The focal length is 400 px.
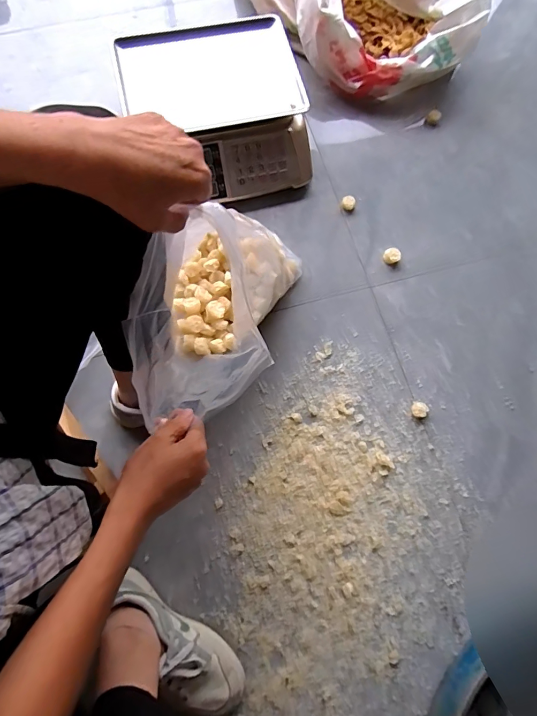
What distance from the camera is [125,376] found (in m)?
0.592

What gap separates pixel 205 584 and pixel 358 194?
0.738 m

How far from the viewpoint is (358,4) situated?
82.9 cm

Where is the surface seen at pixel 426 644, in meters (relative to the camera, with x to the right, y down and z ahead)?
(0.230, 0.420, 0.663)

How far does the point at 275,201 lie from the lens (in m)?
0.762

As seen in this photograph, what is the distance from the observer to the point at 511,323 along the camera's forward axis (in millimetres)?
770

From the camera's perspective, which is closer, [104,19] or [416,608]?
[416,608]

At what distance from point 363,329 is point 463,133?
471mm

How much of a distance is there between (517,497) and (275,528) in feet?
1.304

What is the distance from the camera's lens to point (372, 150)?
80.1 cm

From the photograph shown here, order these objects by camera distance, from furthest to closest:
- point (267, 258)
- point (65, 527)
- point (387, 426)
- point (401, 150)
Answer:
point (401, 150) > point (387, 426) > point (267, 258) > point (65, 527)

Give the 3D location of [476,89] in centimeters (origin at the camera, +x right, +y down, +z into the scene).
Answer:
(42.8, -56.2, 82.6)

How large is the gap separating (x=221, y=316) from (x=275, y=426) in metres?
0.215

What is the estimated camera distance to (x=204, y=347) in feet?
1.962

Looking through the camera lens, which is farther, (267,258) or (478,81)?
(478,81)

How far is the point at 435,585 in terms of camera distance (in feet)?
2.242

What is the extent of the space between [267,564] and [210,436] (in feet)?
0.698

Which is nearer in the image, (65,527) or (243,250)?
(65,527)

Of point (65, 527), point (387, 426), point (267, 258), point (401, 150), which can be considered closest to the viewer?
point (65, 527)

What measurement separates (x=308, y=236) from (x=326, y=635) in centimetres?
66.2

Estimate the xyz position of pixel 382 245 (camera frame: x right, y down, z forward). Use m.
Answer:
(0.214, -0.219, 0.773)

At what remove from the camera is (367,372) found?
0.731m

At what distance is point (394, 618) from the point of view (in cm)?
66.4
